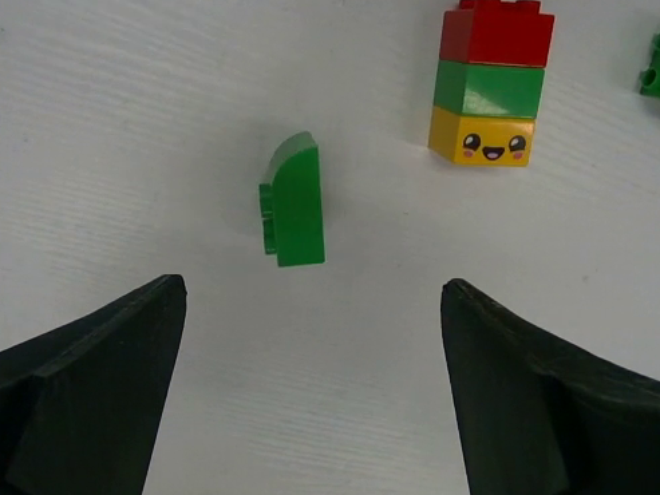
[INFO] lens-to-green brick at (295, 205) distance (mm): 196
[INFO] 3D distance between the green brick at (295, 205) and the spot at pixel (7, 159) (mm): 118
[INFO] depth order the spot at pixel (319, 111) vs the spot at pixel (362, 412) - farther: spot at pixel (362, 412)
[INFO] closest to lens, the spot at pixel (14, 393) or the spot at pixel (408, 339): spot at pixel (14, 393)
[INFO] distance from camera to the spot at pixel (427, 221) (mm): 244
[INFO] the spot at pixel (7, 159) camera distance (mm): 206
